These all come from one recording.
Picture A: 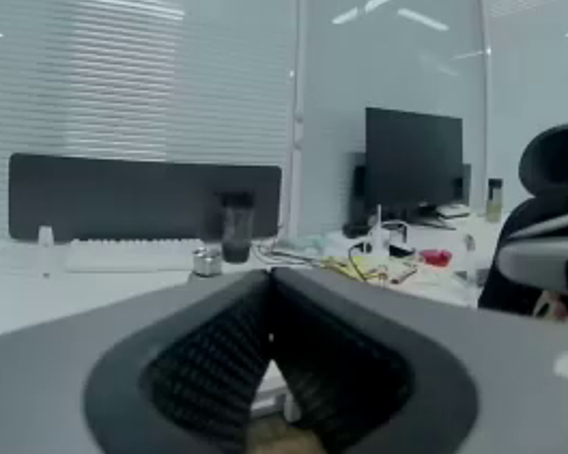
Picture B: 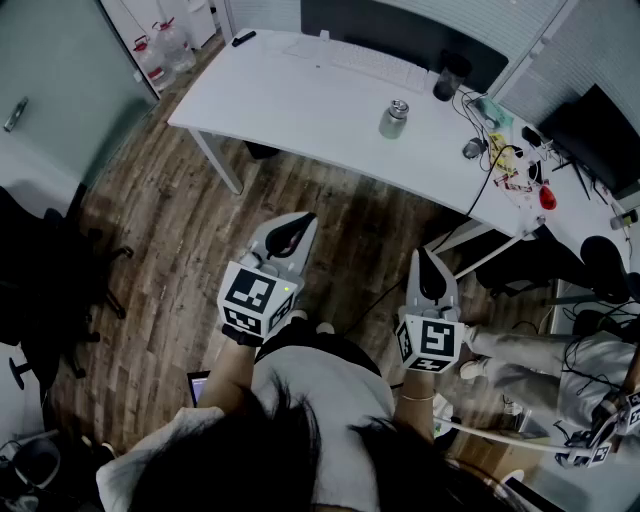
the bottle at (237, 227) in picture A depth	84.4 centimetres
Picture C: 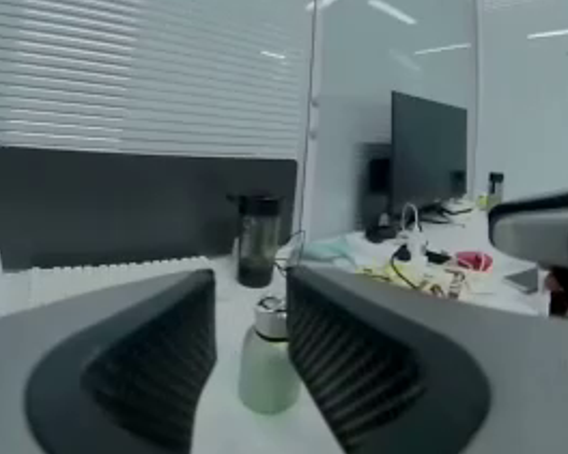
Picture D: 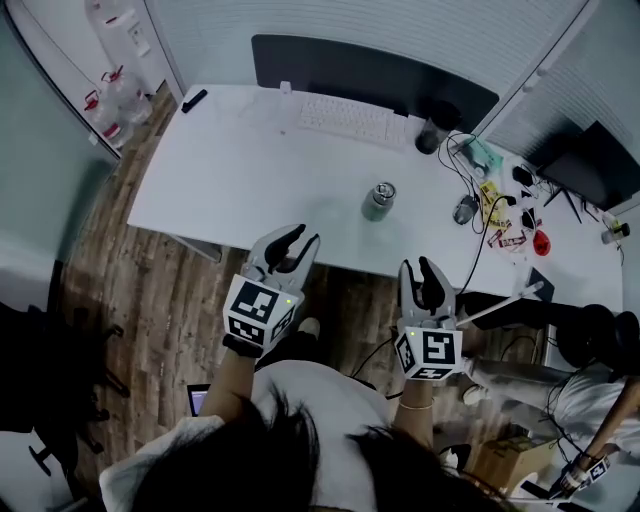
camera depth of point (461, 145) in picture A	131.7 centimetres
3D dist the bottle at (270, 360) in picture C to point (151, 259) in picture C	40.7 centimetres
